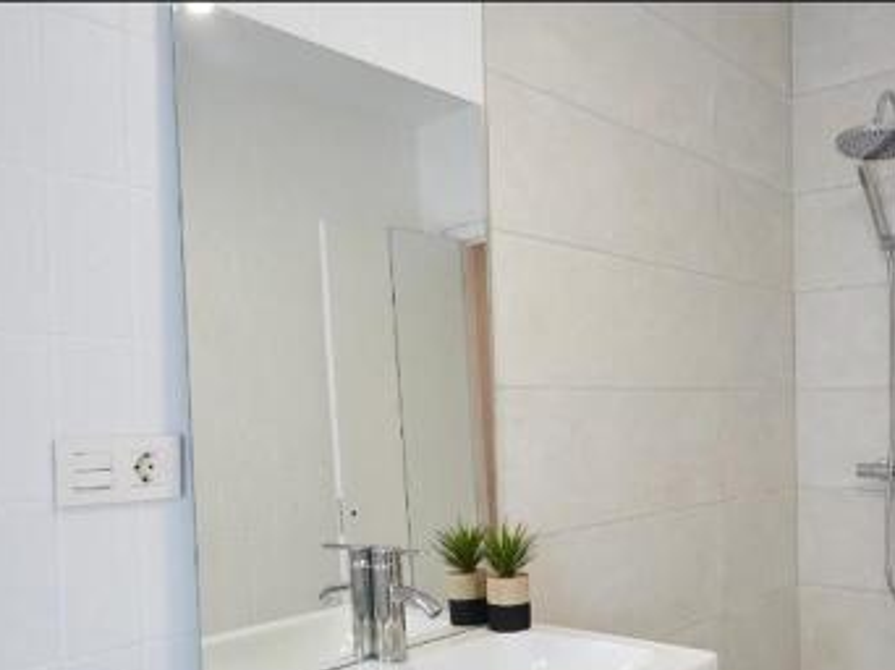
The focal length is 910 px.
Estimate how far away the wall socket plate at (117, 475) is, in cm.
105.2
